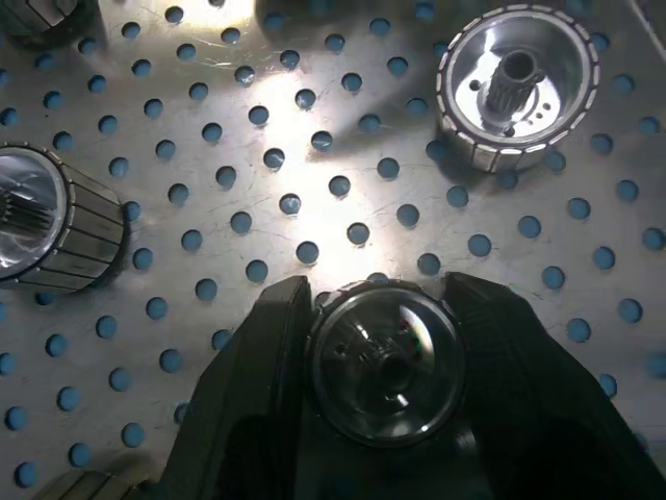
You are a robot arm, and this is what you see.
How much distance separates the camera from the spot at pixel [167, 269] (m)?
0.12
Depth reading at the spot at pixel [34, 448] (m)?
0.11
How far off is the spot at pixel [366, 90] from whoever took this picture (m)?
0.12
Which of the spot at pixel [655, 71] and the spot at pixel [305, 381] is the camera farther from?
spot at pixel [655, 71]
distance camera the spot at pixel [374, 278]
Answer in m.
0.11
